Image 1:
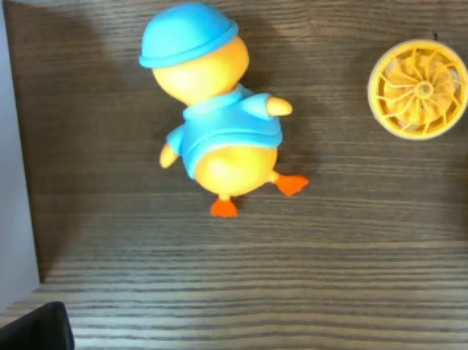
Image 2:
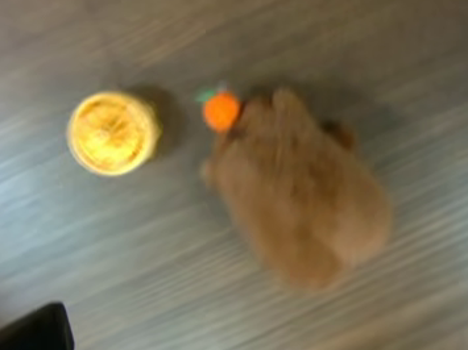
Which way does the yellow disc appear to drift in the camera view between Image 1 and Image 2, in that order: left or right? Left.
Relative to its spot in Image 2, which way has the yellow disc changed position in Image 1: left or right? Right.
